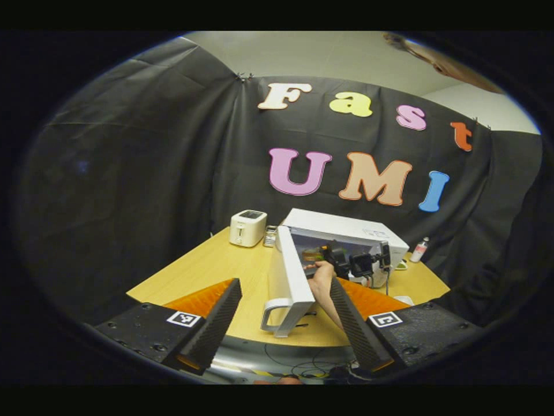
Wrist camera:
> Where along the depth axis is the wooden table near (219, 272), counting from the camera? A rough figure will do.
61 cm
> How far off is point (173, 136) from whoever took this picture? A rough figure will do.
67 cm
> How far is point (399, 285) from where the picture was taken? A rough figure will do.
59 cm
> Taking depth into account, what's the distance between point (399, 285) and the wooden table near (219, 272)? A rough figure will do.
74 cm
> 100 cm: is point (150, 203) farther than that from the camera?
no
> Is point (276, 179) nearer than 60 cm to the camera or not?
no
